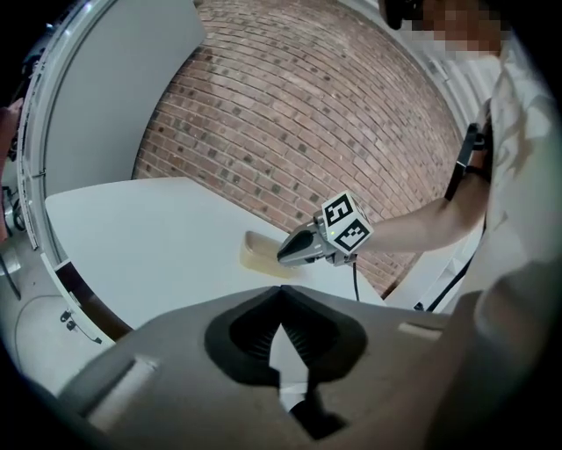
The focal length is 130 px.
Give the depth of the tray at x=262, y=255 relative to the camera. I need it in m.
about 0.309 m
From where the camera stands, is the surface at x=330, y=252 or the surface at x=280, y=238 closer?
the surface at x=330, y=252
What is the depth value of the surface at x=183, y=231 in m?
about 0.279 m
Depth comparison between the brick wall at x=291, y=114 and the surface at x=184, y=228: which is farther?
the brick wall at x=291, y=114
What is the direct line distance between the brick wall at x=291, y=114 and the tray at x=262, y=255 in m?
about 0.641 m
Could you estimate how far the surface at x=292, y=206 is from the camera in m?
about 0.681 m
Is the camera closer to the surface at x=172, y=209 than to the surface at x=221, y=192? Reply YES or NO.
YES
